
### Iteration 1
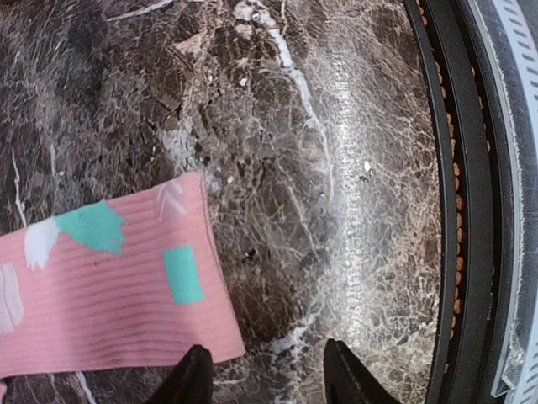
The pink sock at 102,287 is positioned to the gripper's left.

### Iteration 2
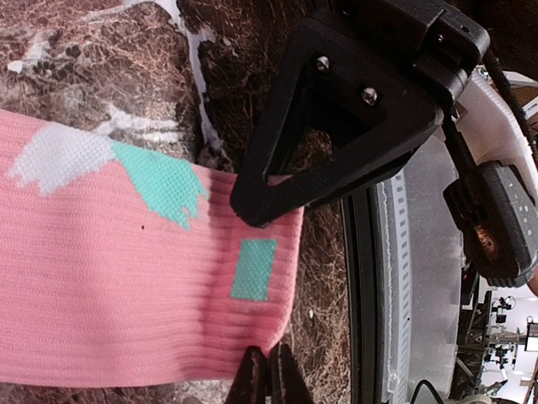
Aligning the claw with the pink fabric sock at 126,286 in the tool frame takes 47 millimetres to the left and 28 millimetres up.
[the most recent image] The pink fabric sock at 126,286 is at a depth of 85 millimetres.

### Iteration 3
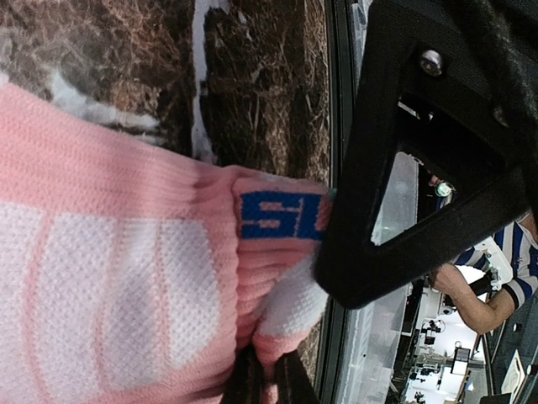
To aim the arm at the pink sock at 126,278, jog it 31 millimetres to the left and 50 millimetres up.

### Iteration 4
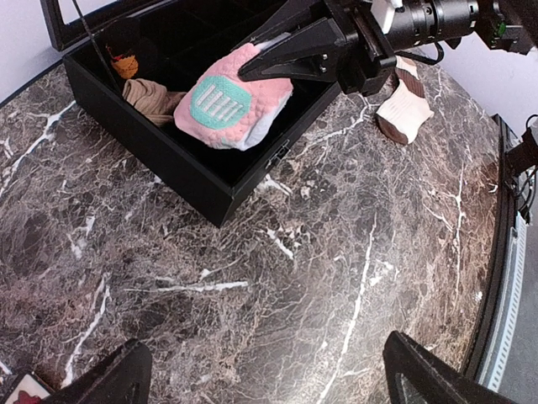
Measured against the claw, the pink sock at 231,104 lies left.
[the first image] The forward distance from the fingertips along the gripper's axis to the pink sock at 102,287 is 33 millimetres.
